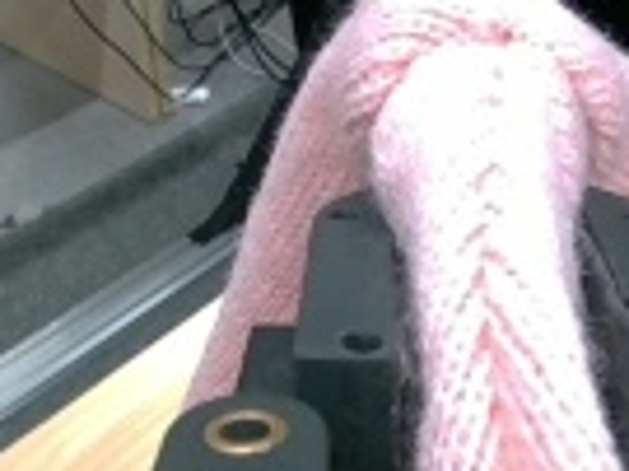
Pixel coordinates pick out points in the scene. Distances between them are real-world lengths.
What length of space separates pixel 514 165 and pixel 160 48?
1.638 m

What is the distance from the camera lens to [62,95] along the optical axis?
5.910ft

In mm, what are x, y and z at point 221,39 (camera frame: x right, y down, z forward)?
(-174, -373, 1933)

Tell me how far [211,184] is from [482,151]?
1.506 meters

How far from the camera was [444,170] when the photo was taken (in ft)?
0.307

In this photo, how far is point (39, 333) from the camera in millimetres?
1339

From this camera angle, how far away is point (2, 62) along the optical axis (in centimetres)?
189.3

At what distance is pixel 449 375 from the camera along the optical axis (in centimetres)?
8.2

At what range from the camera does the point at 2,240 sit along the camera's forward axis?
1.499 meters

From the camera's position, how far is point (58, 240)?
1.494 meters

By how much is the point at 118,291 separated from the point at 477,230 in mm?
1343

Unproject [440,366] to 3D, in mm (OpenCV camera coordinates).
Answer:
(10, 11, 83)

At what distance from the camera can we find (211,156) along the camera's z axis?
64.80 inches

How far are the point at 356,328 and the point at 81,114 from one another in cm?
173.4

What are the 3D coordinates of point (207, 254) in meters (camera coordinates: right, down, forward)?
(-0.149, 0.026, 1.452)

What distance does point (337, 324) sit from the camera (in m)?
0.083
